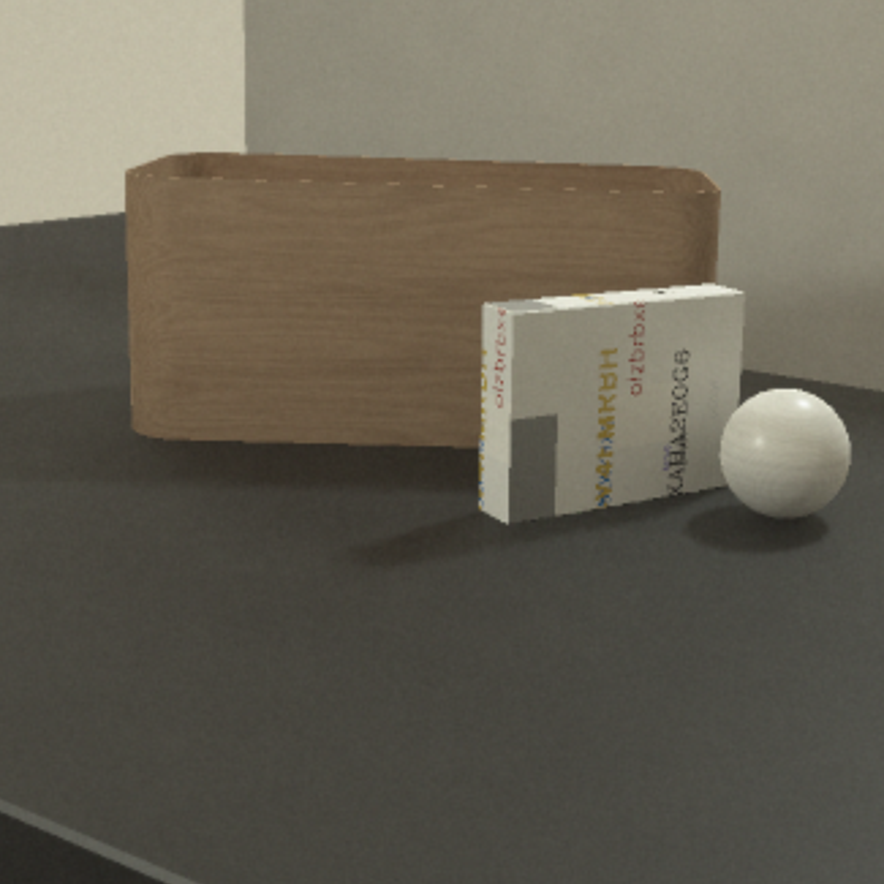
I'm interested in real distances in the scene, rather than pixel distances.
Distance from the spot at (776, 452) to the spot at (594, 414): 3 in
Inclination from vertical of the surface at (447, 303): 0°
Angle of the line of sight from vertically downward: 75°
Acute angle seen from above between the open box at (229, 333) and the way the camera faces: 87°
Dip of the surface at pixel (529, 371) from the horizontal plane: 90°
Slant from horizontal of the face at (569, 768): 0°
